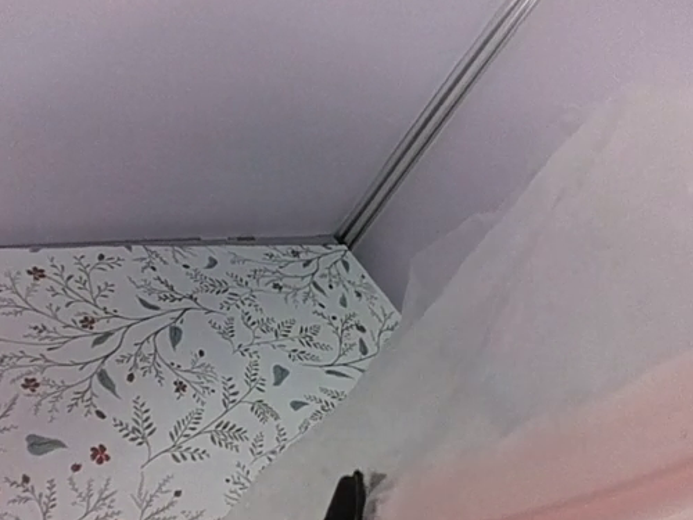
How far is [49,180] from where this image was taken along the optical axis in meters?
0.40

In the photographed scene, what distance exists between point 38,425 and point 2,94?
269 millimetres

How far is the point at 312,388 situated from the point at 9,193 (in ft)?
1.23

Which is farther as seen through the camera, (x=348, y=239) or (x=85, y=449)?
(x=348, y=239)

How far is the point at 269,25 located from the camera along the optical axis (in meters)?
0.44

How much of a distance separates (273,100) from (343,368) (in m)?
0.32

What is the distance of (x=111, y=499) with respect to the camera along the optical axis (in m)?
0.29

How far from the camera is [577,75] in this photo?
58.7cm

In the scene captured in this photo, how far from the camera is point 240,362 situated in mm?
474

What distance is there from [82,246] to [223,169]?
0.625ft

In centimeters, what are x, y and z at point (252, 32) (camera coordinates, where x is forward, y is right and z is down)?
(43.1, -9.5, -22.7)

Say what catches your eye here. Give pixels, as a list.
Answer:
- pink zipper (618, 476)

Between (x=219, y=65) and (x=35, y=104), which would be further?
(x=219, y=65)

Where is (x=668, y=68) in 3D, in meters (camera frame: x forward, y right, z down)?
(0.503, 0.437, -0.261)

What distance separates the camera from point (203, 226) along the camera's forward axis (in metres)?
0.60

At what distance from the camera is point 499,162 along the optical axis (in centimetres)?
67.0

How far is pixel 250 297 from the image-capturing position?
560mm

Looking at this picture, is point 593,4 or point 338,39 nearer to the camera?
point 338,39
